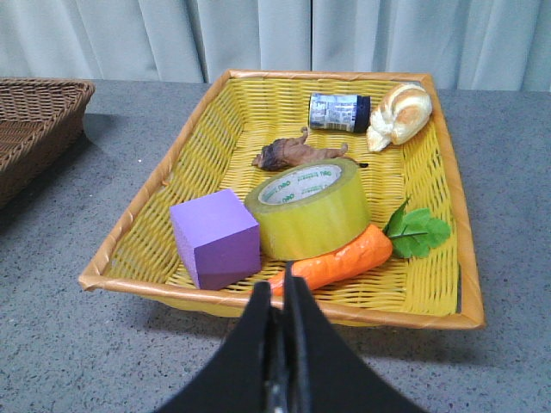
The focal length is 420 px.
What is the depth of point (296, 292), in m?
0.103
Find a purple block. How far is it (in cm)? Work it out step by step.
Pixel: (217, 232)
Endpoints: (204, 196), (233, 282)
Span in pixels = sqrt((233 - 204)^2 + (282 - 196)^2) = 91 px
True span: about 7.7 cm
Distance = focal length * true span / span in pixels = 420 * 7.7 / 91 = 35.5 cm
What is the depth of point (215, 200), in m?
0.365
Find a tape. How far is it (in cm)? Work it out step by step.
Pixel: (311, 208)
Endpoints: (260, 226), (363, 192)
Span in pixels = sqrt((363 - 260)^2 + (226 - 192)^2) = 108 px
True span: about 9.3 cm
Distance = focal length * true span / span in pixels = 420 * 9.3 / 108 = 36.2 cm
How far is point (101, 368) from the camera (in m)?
0.334
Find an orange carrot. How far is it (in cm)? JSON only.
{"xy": [370, 249], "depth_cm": 35.9}
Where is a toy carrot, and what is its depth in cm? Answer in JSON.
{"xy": [408, 236], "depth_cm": 38.1}
